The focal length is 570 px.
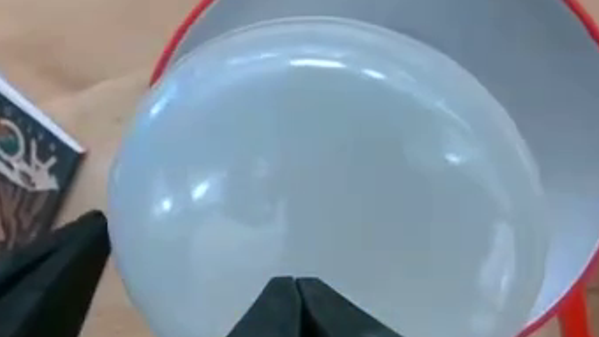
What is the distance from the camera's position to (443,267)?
0.120 m

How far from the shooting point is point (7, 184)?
1.199 feet

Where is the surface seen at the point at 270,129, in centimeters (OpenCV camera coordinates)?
(-0.6, -0.8, 11.8)

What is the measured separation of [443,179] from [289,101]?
0.112ft

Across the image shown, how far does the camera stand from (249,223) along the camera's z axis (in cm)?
12.2

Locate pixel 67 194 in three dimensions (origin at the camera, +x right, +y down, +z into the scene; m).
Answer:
(-0.149, 0.017, 0.356)

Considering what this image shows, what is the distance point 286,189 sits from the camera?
0.120 meters

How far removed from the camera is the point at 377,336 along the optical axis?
7.9cm

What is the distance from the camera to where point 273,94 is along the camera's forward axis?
0.117 m

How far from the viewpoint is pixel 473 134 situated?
4.58 inches

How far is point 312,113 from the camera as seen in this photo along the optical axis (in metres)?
0.117

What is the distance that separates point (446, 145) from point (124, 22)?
244mm

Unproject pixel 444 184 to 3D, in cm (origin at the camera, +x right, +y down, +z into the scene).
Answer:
(2.9, 0.3, 11.7)

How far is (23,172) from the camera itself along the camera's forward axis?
358mm

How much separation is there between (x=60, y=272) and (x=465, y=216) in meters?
0.142

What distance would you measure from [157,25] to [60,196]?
0.132 m

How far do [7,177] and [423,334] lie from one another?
1.072 feet

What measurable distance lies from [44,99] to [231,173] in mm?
268
